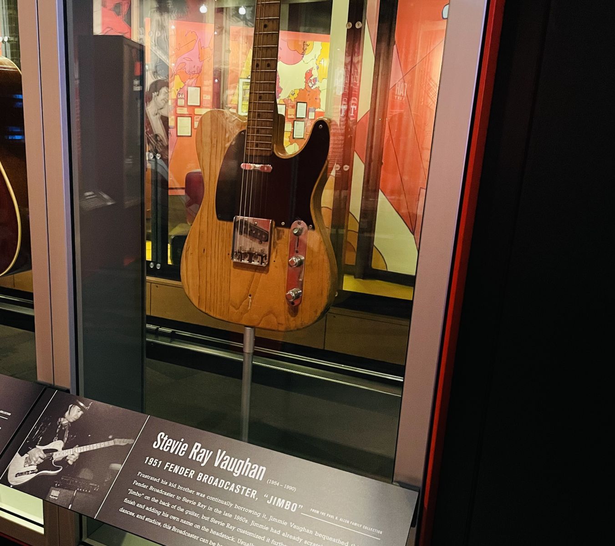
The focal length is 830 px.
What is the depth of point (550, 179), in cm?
111.0
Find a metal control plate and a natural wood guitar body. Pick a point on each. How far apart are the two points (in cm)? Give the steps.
Metal control plate: pixel (296, 262), depth ~ 145.6 cm
Natural wood guitar body: pixel (248, 280), depth ~ 149.4 cm
Difference across the image ~ 9.4 cm
Depth difference = 149.4 - 145.6 = 3.8 cm
Distance = sqrt(difference across the image**2 + depth difference**2) = sqrt(9.4**2 + 3.8**2) = 10.1 cm
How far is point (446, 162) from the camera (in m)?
1.136
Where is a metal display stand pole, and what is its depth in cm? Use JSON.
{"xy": [246, 380], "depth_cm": 162.6}
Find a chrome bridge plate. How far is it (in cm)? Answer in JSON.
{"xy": [251, 240], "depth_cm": 148.1}
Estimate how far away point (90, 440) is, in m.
1.356
